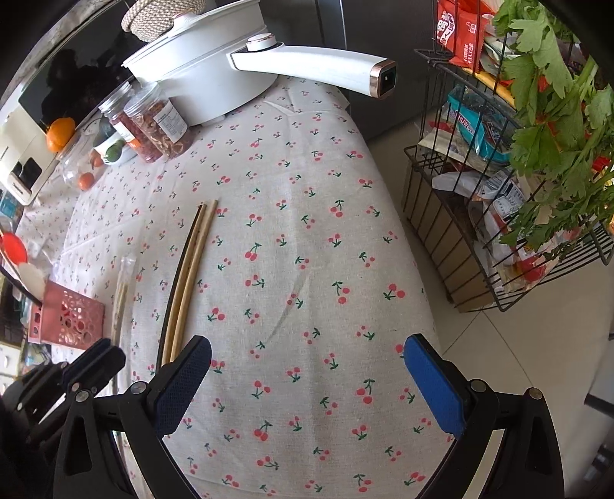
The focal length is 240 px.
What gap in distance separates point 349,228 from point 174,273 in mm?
178

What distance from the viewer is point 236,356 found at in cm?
17.7

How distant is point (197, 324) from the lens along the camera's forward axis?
0.631 feet

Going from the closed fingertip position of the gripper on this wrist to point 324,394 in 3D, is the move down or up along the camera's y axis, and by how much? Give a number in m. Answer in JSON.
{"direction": "down", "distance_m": 0.053}

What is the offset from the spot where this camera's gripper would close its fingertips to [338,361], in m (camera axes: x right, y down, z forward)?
(0.020, 0.029, 0.032)

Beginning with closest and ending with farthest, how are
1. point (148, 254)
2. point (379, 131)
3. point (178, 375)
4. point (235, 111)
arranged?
point (178, 375) < point (148, 254) < point (235, 111) < point (379, 131)

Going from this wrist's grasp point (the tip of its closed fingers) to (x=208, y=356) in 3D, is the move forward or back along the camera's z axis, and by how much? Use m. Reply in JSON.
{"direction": "back", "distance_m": 0.025}

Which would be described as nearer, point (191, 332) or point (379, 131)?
point (191, 332)

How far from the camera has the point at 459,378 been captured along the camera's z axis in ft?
0.229

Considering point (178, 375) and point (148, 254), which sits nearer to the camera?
point (178, 375)

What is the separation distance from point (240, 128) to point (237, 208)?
0.144m

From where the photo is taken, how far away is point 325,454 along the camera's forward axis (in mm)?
134

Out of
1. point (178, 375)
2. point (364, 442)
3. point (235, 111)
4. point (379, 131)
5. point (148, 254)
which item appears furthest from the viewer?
point (379, 131)

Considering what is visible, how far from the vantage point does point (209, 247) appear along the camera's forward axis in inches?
8.59

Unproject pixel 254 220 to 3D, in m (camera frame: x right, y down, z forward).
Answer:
(-0.052, -0.048, 0.220)

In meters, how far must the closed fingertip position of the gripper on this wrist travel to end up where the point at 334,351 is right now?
0.045

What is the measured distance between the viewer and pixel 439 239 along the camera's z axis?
1.210 feet

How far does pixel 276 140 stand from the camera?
25.5 cm

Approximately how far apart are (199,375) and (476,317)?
54.7cm

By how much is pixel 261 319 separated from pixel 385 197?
0.515 feet

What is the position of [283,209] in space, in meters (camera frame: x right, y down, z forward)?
(-0.024, -0.057, 0.218)

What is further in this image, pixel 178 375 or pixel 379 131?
pixel 379 131

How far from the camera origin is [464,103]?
167 mm

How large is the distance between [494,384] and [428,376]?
530 mm

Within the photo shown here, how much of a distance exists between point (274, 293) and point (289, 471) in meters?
0.148

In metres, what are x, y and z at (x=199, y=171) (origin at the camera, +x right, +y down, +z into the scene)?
(-0.140, -0.127, 0.260)

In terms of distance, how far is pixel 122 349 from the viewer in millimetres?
195
